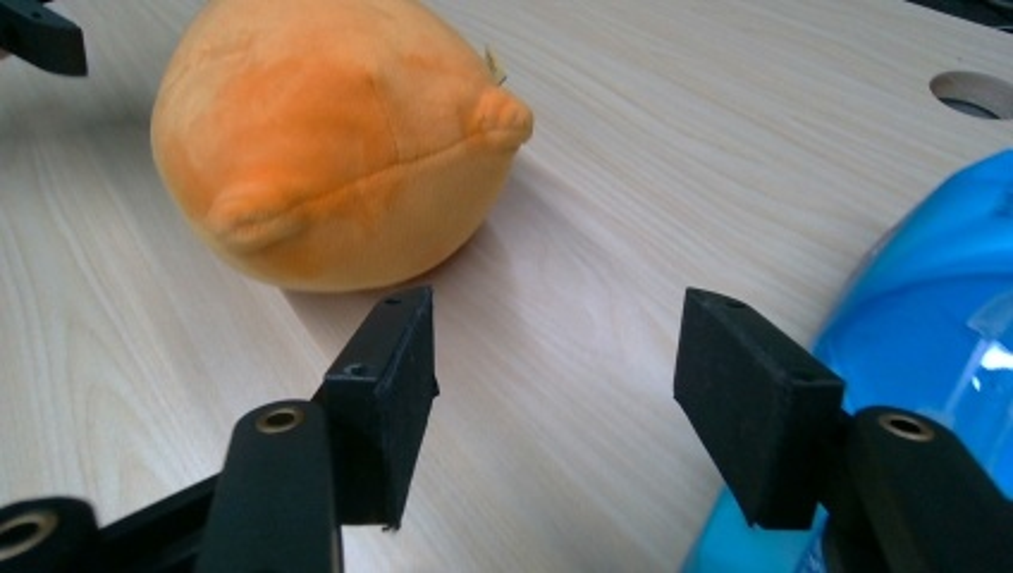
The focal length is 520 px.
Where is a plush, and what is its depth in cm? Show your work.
Position in the image: (342, 130)
Opposite edges: (154, 145), (522, 145)
Span in pixels = 522 - 154 = 368 px
Physical span ≈ 12.3 cm
Depth = focal length * physical span / span in pixels = 520 * 12.3 / 368 = 17.4 cm
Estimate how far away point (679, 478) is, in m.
0.17
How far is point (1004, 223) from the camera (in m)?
0.15
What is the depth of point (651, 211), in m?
0.25
